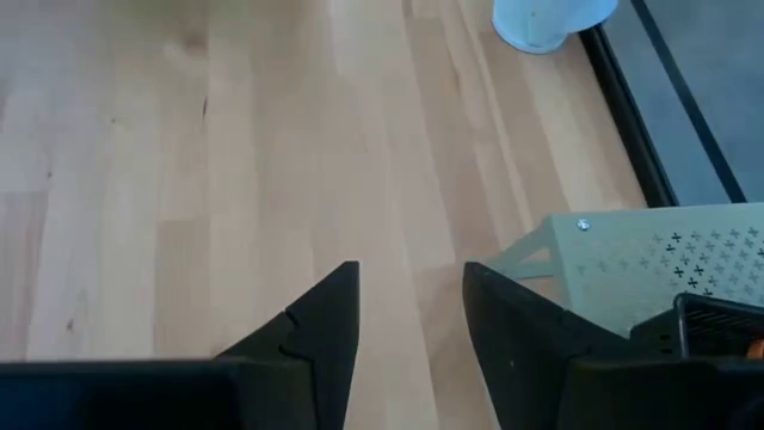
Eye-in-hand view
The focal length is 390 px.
fingertip plane to the black basket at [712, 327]: 0.077 m.
TCP aim correction toward the black basket: Right by 0.168 m, down by 0.075 m.
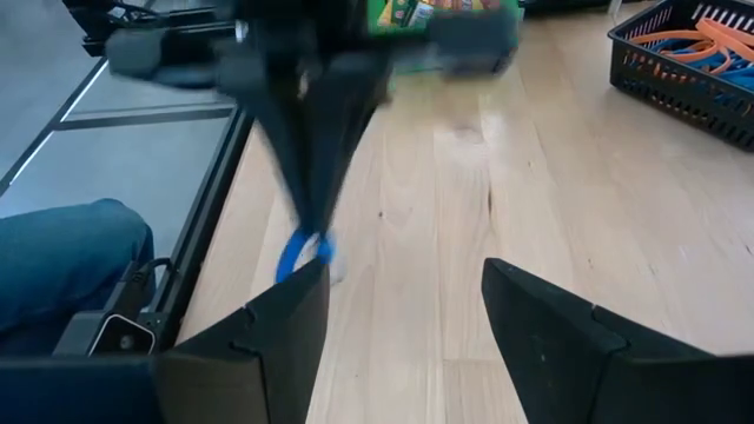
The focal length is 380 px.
fingertip plane to the black basket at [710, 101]: 0.212 m.
TCP aim correction toward the black basket: Right by 0.251 m, up by 0.031 m.
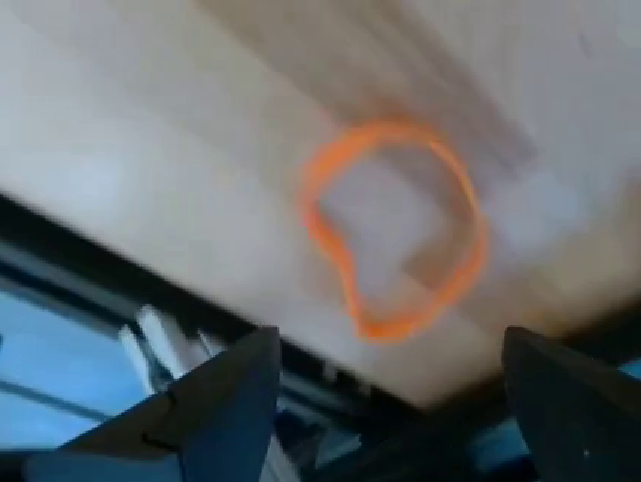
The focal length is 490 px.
fingertip plane to the orange coil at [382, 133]: 0.015 m.
TCP aim correction toward the orange coil: Left by 0.004 m, up by 0.045 m.
